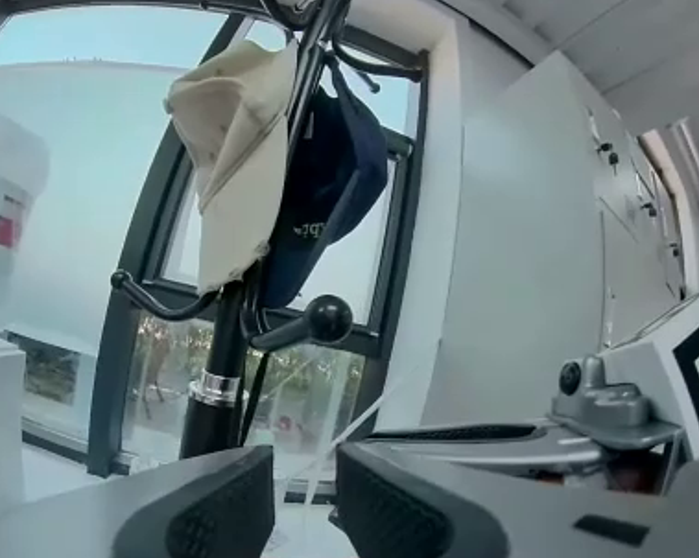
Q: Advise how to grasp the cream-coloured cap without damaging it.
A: Pinch it gently by the brim and lift it clear of the hook, avoiding tugging on its frayed edge.
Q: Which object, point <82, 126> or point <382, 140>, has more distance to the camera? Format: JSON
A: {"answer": "point <82, 126>"}
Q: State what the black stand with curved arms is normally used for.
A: Hanging hats and coats
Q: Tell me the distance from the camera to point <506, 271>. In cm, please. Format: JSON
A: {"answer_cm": 62.2}
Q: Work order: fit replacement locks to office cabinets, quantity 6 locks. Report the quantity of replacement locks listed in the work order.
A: 6 locks
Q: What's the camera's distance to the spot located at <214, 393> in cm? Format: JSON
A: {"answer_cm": 19.0}
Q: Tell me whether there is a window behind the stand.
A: Yes, there is.
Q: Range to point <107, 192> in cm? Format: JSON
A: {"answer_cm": 74.9}
